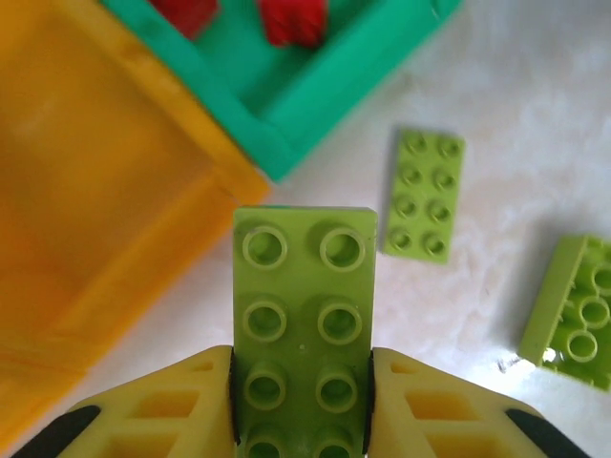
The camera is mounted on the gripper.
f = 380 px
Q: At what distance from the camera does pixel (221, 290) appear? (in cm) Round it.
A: 20 centimeters.
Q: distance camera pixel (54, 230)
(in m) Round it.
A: 0.20 meters.
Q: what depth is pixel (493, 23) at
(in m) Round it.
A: 0.20 meters.
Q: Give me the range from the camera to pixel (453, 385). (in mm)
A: 72 millimeters.
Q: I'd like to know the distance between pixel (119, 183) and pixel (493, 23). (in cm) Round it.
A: 22 centimeters.
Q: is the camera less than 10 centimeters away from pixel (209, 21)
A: Nope.
